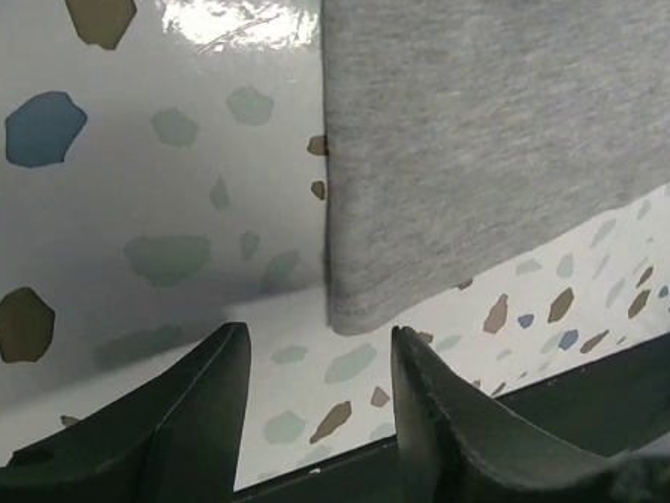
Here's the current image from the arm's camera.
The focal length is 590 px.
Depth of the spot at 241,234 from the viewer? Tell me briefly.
The spot at 241,234 has a depth from the camera of 0.140 metres.
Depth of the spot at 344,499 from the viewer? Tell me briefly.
The spot at 344,499 has a depth from the camera of 0.240 metres.
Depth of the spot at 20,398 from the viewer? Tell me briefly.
The spot at 20,398 has a depth from the camera of 0.136 metres.
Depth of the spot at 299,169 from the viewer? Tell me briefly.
The spot at 299,169 has a depth from the camera of 0.139 metres.
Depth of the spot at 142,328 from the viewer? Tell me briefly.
The spot at 142,328 has a depth from the camera of 0.142 metres.
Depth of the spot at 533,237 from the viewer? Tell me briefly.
The spot at 533,237 has a depth from the camera of 0.205 metres.
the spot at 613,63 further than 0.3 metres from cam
No
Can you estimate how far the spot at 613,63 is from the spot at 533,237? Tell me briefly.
The spot at 533,237 and the spot at 613,63 are 0.063 metres apart.
